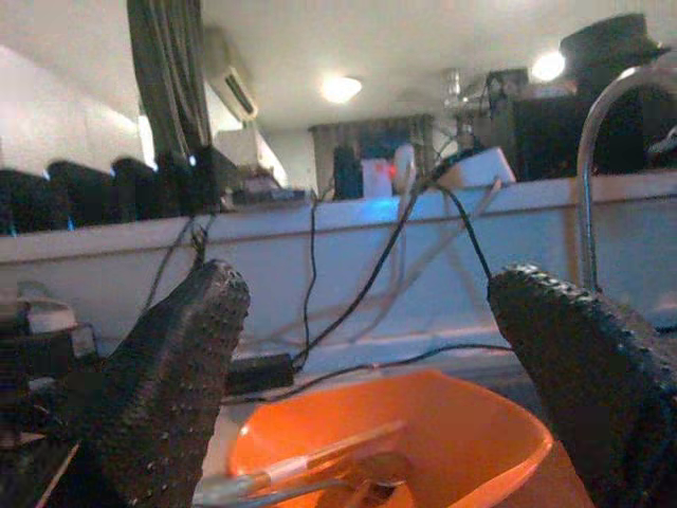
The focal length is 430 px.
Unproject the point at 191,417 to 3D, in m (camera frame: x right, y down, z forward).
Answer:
(-0.025, 0.026, 0.071)

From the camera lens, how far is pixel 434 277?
59.8 cm

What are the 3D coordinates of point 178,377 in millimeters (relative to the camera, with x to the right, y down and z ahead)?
(-26, 19, 67)

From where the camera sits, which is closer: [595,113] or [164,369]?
[164,369]

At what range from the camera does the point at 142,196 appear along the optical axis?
25.46 inches

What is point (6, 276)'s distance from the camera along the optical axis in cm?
60.1

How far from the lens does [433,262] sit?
595mm

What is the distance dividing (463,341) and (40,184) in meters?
0.689

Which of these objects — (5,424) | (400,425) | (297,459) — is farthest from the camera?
(5,424)

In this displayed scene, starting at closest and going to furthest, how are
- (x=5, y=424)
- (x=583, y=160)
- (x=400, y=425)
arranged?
(x=400, y=425) < (x=5, y=424) < (x=583, y=160)

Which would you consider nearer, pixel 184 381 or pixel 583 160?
pixel 184 381

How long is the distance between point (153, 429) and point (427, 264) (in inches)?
21.81

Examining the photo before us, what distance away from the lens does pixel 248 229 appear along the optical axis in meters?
0.574

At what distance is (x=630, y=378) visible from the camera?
61 mm

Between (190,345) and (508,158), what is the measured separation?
704mm

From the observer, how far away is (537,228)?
1.929ft

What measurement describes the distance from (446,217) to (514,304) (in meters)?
0.497

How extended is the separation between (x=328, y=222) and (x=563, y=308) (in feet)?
1.650

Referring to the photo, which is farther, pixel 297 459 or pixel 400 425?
pixel 400 425

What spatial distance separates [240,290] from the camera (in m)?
0.098

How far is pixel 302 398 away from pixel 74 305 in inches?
16.90

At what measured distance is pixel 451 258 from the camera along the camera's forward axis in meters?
0.595

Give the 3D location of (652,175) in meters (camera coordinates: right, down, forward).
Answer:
(0.407, -0.110, 0.560)
